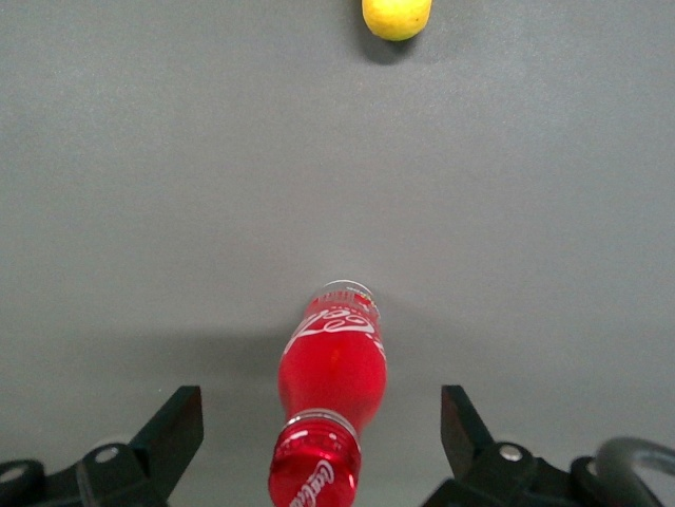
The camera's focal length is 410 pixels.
**Camera distance of the spot at pixel [497, 399]? Report lengths in centimeters. Roughly is fine. Return JSON.**
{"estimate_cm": 31}

**What's the range from the camera to the spot at pixel [449, 25]? Report lengths in centimeters. Roughly is fine. Return JSON.**
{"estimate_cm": 28}

**Please tell me the depth of the spot at pixel [503, 175] as seen from the camera. Report lengths in centimeters. Roughly is fine. Return JSON.**
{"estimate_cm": 29}

**the depth at the spot at pixel [44, 476]? Report lengths in centimeters. Roughly is fine. Return JSON.**
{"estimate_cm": 10}

**How far away does the spot at pixel [596, 115] sit from the point where this was shot? Report lengths in centimeters. Roughly is fine. Return JSON.**
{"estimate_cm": 28}

